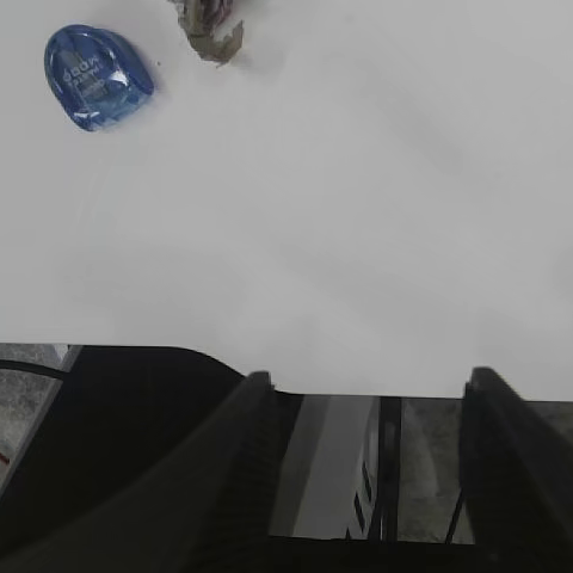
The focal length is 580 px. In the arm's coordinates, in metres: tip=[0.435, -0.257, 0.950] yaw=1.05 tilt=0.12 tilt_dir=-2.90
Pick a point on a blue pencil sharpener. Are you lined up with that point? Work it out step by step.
Blue pencil sharpener: pixel (99, 80)
Spot straight below the gripper: (388, 205)
Error right in the image ≈ -0.121 m
Error up in the image ≈ 0.054 m
Image right, in the arm's axes = (cos(yaw), sin(yaw)) = (cos(1.05), sin(1.05)) = (0.498, 0.867)
Image up, in the arm's axes = (-sin(yaw), cos(yaw)) = (-0.867, 0.498)
Move = error right × image right + error up × image up = -0.121 × (0.498, 0.867) + 0.054 × (-0.867, 0.498) = (-0.107, -0.078) m
New position = tip + move = (0.435, -0.257) + (-0.107, -0.078) = (0.328, -0.335) m
Length of the move = √((-0.107)² + (-0.078)²) = 0.132 m
Lined up (within 0.02 m)? 0.132 ≥ 0.02, so no
